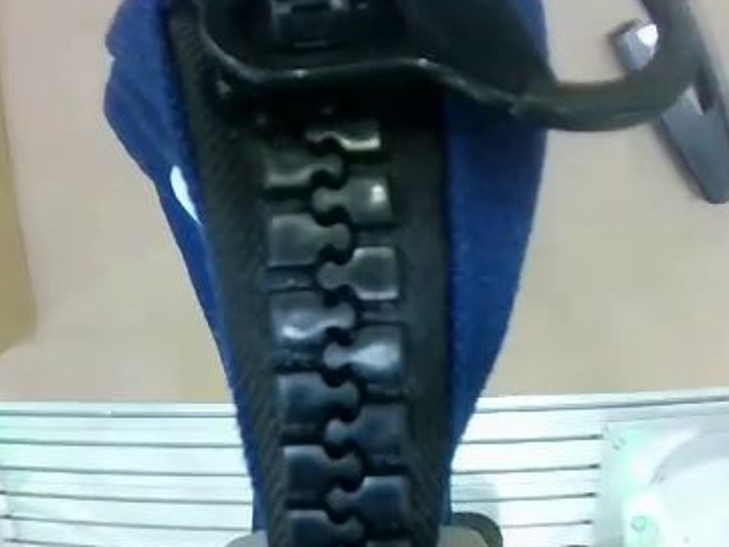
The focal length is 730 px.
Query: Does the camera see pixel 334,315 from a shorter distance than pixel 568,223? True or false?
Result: True
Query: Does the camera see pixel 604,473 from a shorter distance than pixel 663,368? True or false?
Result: False
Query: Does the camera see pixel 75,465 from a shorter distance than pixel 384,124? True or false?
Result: False
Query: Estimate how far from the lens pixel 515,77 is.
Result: About 8.2 cm
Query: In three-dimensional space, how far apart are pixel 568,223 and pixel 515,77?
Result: About 35.2 cm
